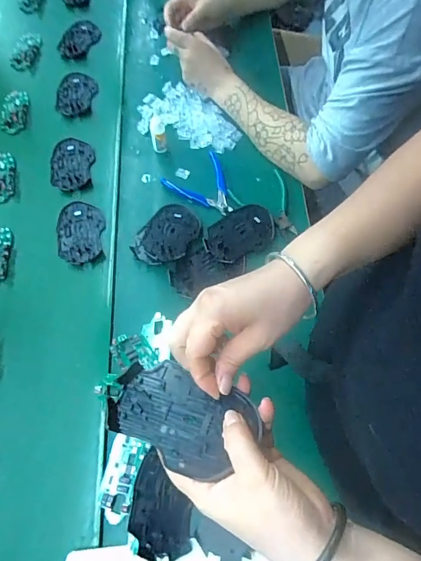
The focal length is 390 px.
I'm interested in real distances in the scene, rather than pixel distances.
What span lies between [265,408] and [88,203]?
471mm

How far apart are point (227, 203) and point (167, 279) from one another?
0.16m

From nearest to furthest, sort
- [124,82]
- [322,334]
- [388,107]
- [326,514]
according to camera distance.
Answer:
[326,514], [322,334], [388,107], [124,82]

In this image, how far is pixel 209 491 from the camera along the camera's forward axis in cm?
27.6

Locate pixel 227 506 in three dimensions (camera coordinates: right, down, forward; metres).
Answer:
(0.012, 0.154, 0.268)

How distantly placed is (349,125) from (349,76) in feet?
0.22

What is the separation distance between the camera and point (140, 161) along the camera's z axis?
0.67 m

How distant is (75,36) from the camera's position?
2.679 ft

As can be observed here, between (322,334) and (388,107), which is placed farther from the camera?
(388,107)

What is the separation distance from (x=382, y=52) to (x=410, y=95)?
7.8 cm

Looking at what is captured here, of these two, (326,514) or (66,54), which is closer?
(326,514)

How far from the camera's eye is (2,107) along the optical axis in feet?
2.40

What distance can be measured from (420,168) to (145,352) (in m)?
0.37

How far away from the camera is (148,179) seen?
647mm

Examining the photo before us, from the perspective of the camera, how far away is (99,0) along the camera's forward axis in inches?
33.65

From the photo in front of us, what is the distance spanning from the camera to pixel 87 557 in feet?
1.41

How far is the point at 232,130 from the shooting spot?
683mm

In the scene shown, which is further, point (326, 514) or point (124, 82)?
point (124, 82)

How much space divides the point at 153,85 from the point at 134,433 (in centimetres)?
65.5

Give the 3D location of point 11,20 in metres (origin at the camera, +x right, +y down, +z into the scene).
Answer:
(-0.412, -0.539, 0.816)

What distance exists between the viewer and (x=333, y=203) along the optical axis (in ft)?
2.77

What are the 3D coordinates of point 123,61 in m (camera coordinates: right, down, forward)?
(-0.169, -0.428, 0.770)

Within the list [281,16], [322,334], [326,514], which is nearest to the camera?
[326,514]
